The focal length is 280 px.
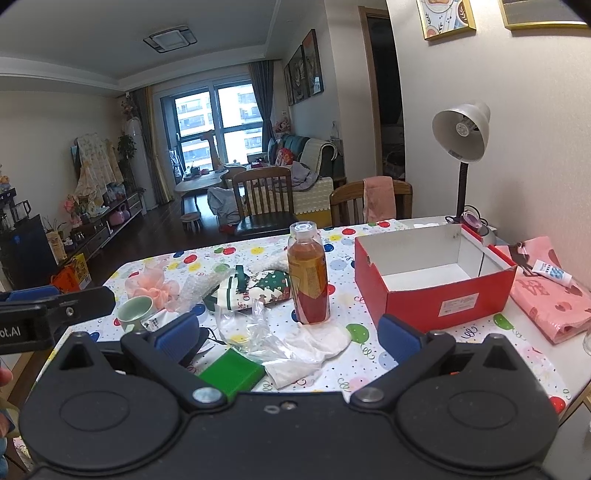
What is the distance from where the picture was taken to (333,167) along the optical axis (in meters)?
2.17

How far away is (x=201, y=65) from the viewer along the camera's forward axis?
337.0 centimetres

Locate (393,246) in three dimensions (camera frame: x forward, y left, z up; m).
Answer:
(0.556, -0.216, 0.008)

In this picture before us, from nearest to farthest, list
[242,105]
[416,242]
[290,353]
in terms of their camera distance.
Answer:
[290,353] → [416,242] → [242,105]

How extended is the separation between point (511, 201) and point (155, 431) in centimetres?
92.9

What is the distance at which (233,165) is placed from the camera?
4.35 metres

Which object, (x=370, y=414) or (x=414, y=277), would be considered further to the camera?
(x=414, y=277)

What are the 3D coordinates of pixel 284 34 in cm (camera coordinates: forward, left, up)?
(257.5, 7.2, 260.7)

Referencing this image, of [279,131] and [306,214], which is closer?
[306,214]

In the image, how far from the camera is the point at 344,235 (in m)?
0.80

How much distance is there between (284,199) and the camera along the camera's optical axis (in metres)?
2.04

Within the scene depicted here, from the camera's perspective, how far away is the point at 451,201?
0.95 m

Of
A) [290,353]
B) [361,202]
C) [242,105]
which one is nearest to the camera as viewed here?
[290,353]

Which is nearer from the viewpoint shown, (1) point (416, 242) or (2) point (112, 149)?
(1) point (416, 242)

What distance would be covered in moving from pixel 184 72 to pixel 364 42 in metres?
3.05

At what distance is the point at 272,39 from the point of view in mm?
2734

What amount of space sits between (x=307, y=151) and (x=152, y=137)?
3.16 meters

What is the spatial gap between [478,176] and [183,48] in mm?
3892

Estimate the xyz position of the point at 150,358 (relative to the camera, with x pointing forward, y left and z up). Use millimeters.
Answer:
(73, 44, -34)

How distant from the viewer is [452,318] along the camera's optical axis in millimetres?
398

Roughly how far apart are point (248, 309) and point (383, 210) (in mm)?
935

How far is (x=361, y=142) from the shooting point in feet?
6.85

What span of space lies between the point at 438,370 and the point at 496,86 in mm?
901
